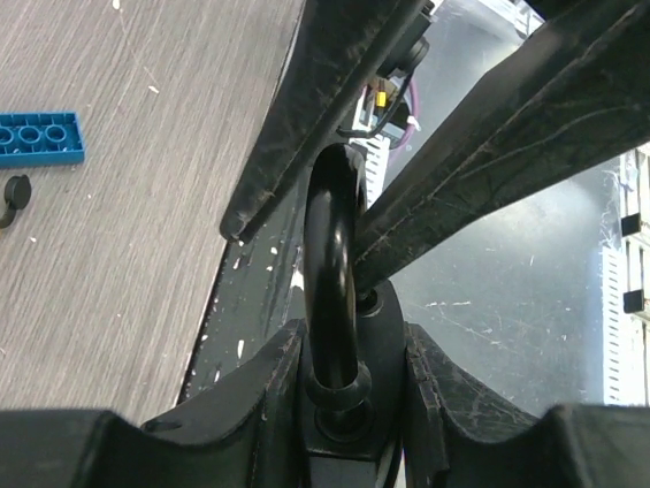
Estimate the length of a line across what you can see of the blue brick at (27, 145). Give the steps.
Real span ≈ 3.8 cm
Edge pixels: (26, 112), (28, 165)
Span in the image = √((28 − 26)² + (165 − 112)²) = 53 px
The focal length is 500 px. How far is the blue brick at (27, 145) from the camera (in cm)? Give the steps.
Depth = focal length × real span ÷ span in the image = 500 × 3.8 ÷ 53 = 35.8 cm
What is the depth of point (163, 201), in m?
0.398
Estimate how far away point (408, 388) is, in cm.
10.1
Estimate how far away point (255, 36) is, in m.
0.483
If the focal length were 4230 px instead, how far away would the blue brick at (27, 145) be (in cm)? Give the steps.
Depth = focal length × real span ÷ span in the image = 4230 × 3.8 ÷ 53 = 303.3 cm
